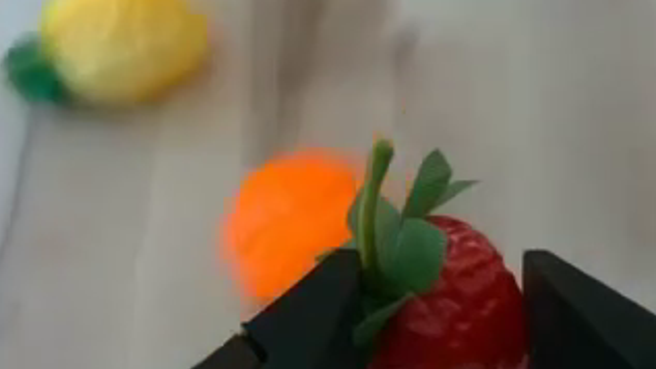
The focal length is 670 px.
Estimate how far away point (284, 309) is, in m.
0.08
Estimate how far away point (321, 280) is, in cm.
9.2
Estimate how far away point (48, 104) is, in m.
0.26
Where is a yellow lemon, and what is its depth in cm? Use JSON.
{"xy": [121, 27], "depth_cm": 22.0}
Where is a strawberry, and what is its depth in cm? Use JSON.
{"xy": [439, 326], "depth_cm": 9.7}
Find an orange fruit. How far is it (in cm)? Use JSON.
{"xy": [290, 216], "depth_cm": 19.3}
